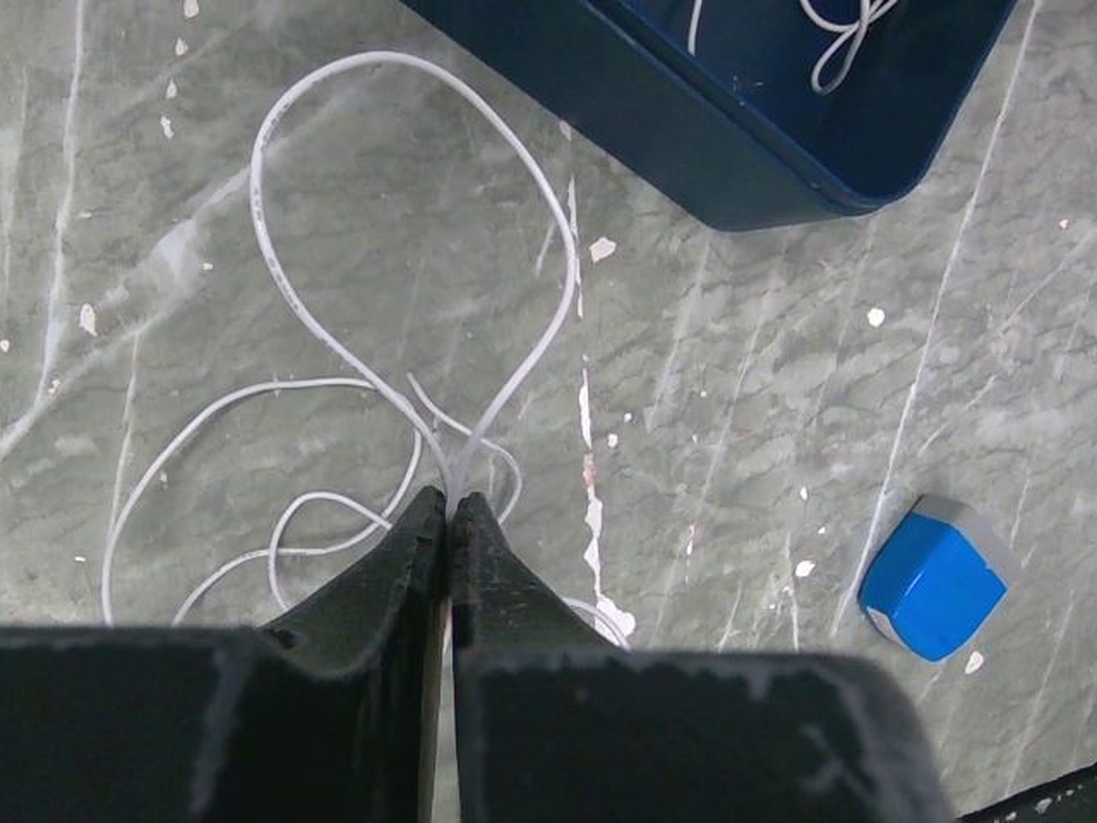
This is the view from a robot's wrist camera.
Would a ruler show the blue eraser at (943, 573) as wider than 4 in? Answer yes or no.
No.
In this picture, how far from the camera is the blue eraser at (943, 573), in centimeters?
26.5 cm.
